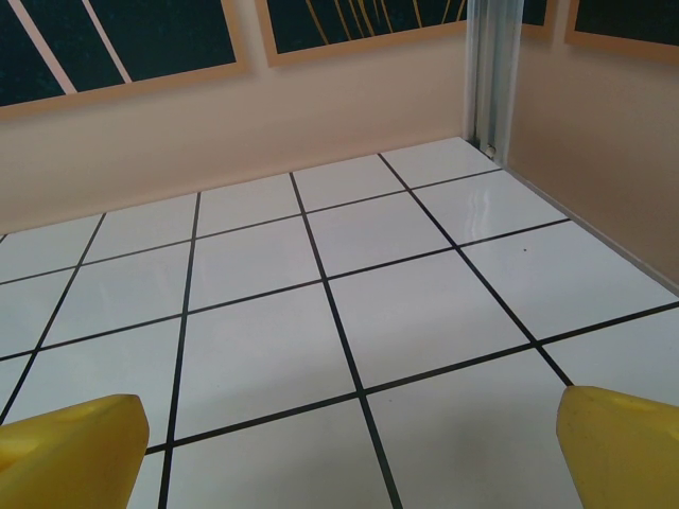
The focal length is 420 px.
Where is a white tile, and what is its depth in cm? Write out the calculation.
Position in the image: (312, 460)
Endpoints: (174, 454), (373, 454)
Apparent span = 373 − 174 = 199 px
Actual span ≈ 9.8 cm
Distance = focal length × actual span ÷ apparent span = 420 × 9.8 ÷ 199 = 20.7 cm
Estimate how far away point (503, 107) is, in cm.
47.1
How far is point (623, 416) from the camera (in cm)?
7.4
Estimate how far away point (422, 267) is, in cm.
29.6
